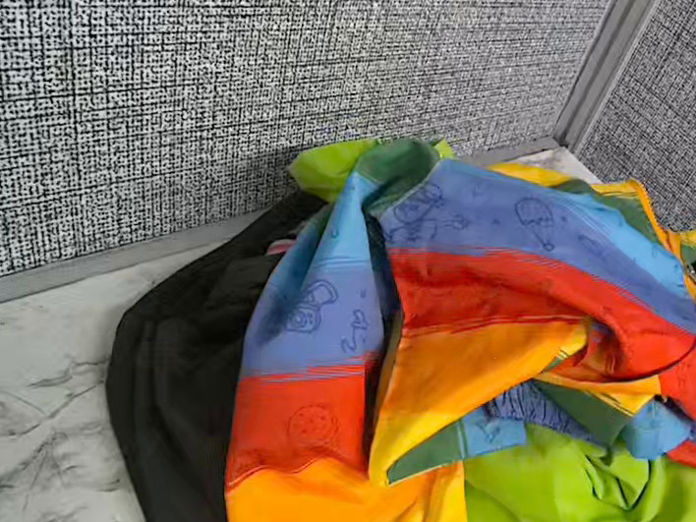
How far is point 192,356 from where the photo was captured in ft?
1.364

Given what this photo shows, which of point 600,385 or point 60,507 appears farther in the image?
point 60,507

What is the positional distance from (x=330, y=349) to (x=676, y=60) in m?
0.602

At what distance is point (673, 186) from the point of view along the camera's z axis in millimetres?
763

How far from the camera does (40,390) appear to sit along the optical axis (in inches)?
16.82

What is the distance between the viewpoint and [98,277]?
49.0cm

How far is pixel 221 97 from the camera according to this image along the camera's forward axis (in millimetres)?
526

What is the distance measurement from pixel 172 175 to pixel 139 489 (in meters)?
0.233

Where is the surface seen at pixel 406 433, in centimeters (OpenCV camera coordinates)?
(3.4, 8.5, 34.7)

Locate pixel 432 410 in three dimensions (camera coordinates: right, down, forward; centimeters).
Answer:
(4.7, 7.4, 34.6)

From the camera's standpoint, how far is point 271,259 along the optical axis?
0.430 meters

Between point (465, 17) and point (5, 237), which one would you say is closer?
point (5, 237)

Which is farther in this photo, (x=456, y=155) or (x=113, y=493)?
(x=456, y=155)

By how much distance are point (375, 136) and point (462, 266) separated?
0.315m

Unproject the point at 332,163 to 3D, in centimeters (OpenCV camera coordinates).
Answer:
(-0.6, -7.0, 51.7)

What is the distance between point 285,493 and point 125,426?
102 mm

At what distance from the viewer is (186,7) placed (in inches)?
18.33

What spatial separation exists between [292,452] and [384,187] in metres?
0.152

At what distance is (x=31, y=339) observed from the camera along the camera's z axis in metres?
0.448

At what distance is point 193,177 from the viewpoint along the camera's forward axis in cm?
55.0

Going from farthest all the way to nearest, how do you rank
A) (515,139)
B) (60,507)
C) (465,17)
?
1. (515,139)
2. (465,17)
3. (60,507)

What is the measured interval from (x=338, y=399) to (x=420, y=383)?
0.044m

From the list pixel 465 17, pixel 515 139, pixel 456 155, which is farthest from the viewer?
pixel 515 139
